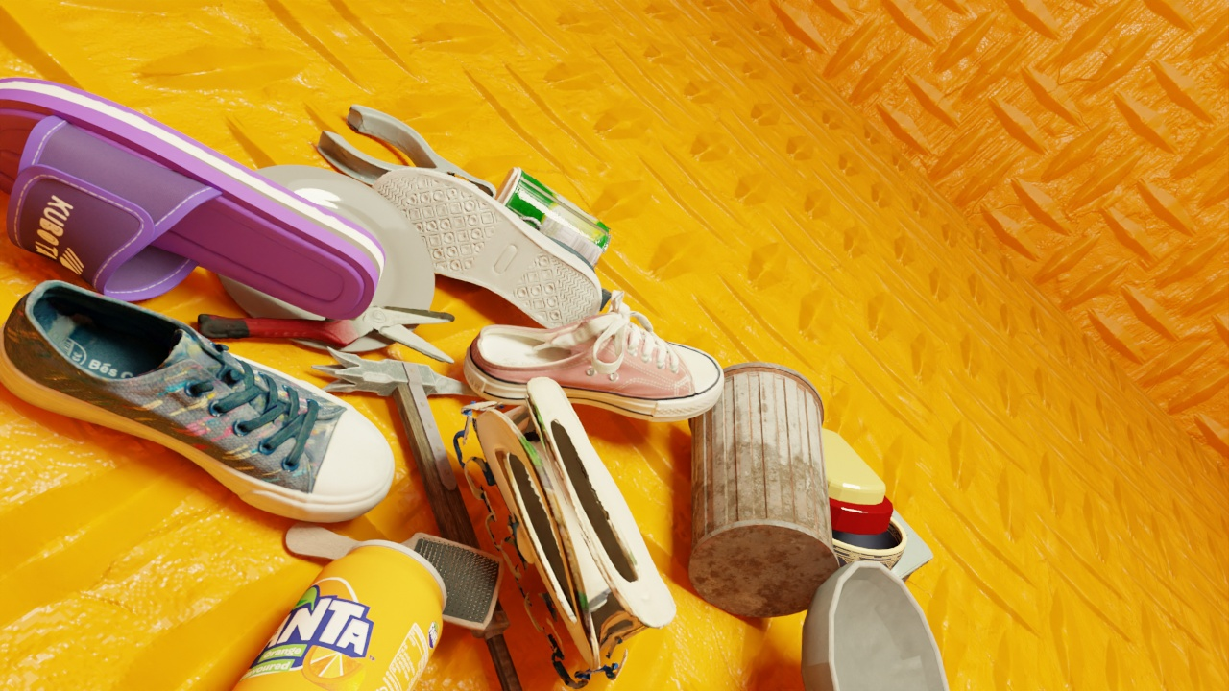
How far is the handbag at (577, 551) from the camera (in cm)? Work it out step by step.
Opposite edges: (475, 404), (615, 678)
Actual size across the view ~ 19.8 cm
Apparent size = sqrt((615 - 475)**2 + (678 - 404)**2) = 308 px
Focal length ~ 880 px
Distance = focal length * actual size / apparent size = 880 * 19.8 / 308 = 56.6 cm
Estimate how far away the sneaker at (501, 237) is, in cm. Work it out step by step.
Opposite edges: (380, 177), (583, 319)
Actual size across the view ~ 22.7 cm
Apparent size = sqrt((583 - 380)**2 + (319 - 177)**2) = 248 px
Distance = focal length * actual size / apparent size = 880 * 22.7 / 248 = 80.5 cm
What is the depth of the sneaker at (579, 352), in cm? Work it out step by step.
Opposite edges: (467, 348), (723, 380)
Actual size across the view ~ 21.8 cm
Apparent size = sqrt((723 - 467)**2 + (380 - 348)**2) = 258 px
Distance = focal length * actual size / apparent size = 880 * 21.8 / 258 = 74.4 cm
